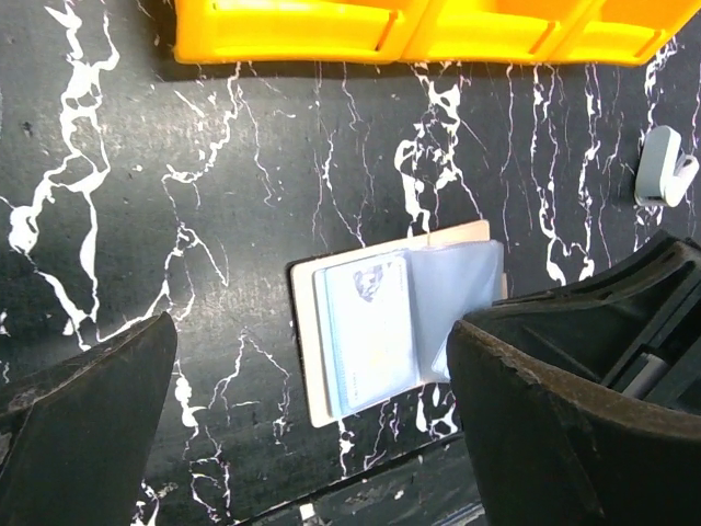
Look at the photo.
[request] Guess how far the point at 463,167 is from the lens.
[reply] 33.6 centimetres.
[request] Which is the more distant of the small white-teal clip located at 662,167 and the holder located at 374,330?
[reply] The small white-teal clip.
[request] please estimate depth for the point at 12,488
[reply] 6.6 centimetres.
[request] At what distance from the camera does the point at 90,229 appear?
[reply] 21.4 centimetres.
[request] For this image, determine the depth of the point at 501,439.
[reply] 10.6 centimetres.
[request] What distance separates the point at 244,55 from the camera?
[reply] 21.4 centimetres.
